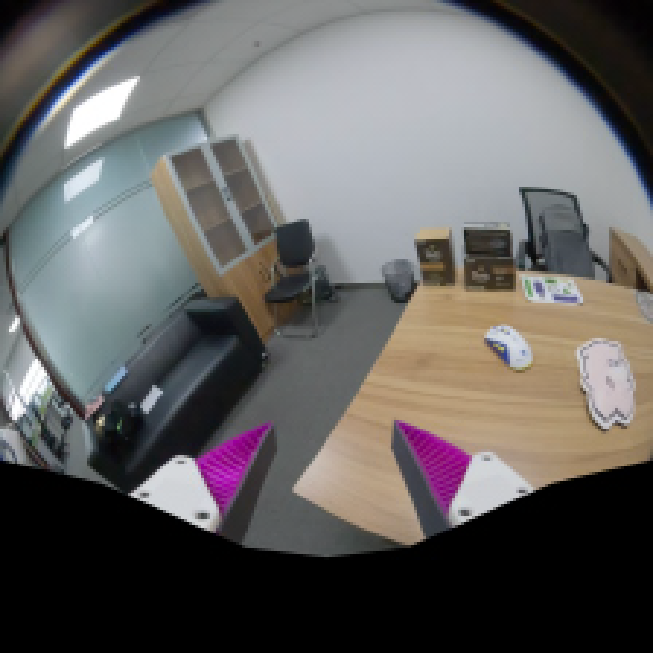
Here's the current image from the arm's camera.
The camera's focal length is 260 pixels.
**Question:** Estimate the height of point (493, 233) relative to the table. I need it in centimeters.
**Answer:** 15.9 cm

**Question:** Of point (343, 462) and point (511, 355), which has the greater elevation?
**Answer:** Point (511, 355)

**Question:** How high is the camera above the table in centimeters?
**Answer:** 37.7 cm

